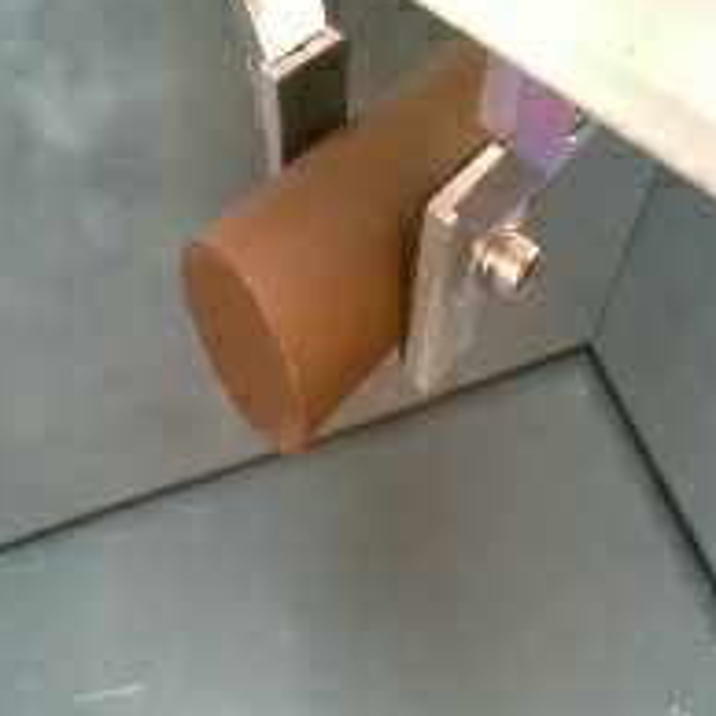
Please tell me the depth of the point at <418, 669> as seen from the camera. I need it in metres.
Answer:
~0.257 metres
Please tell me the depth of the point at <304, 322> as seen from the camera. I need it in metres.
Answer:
~0.119 metres
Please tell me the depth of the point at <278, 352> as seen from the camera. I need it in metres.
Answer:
~0.117 metres
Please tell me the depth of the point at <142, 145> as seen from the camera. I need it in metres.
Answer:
~0.266 metres
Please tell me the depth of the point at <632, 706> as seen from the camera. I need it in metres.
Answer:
~0.253 metres
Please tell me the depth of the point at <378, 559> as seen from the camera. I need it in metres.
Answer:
~0.283 metres
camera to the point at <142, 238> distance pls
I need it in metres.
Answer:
~0.271 metres
